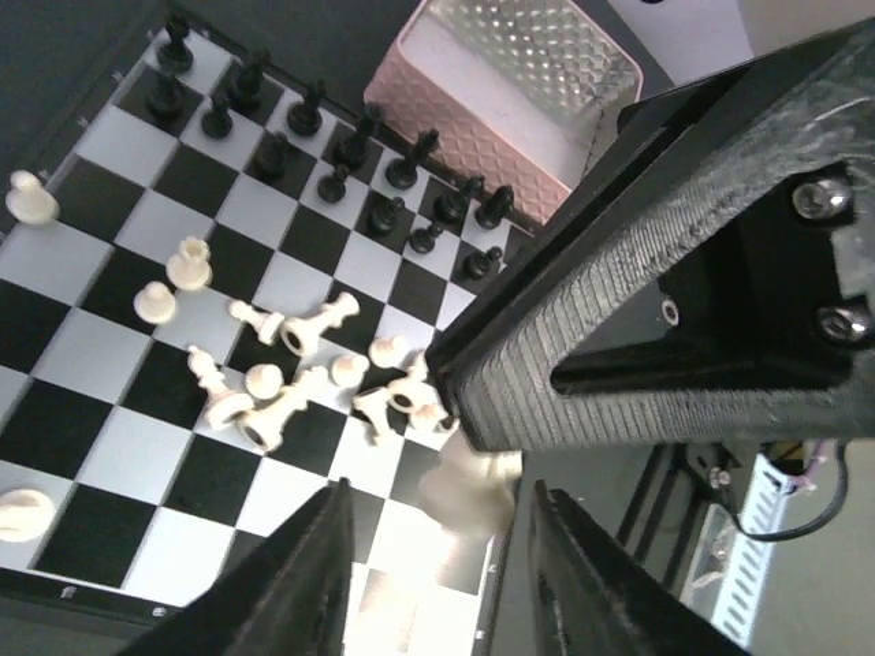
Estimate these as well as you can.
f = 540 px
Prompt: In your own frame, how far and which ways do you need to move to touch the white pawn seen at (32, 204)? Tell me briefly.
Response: That's 169 millimeters to the left, 25 millimeters up and 142 millimeters forward.

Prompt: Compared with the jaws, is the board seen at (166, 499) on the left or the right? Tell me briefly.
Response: Should be left.

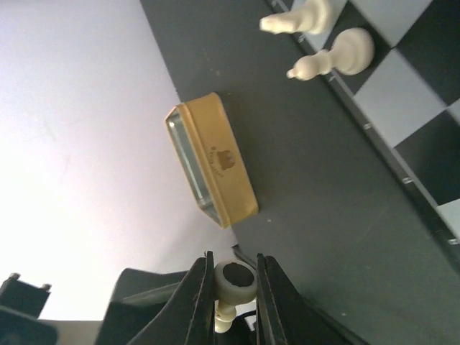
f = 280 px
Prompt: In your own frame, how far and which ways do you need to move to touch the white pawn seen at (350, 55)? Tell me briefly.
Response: That's 49 millimeters to the right, 65 millimeters up and 59 millimeters forward.

